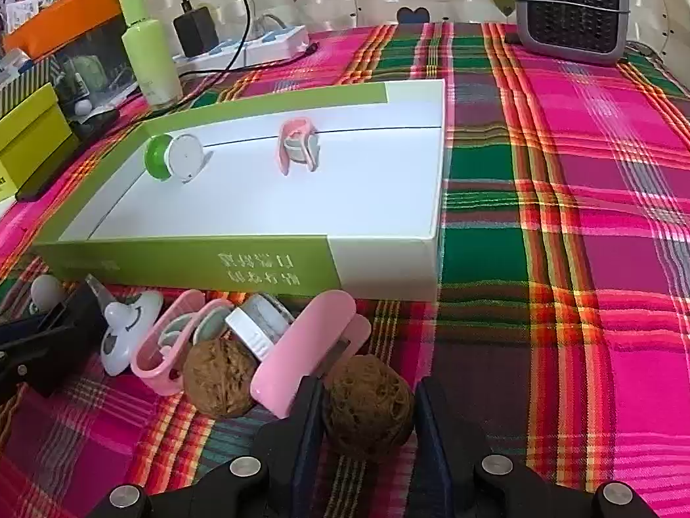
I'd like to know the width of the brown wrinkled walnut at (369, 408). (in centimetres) 2.2
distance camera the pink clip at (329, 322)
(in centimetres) 13.3
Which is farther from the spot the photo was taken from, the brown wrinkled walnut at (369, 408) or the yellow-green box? yellow-green box
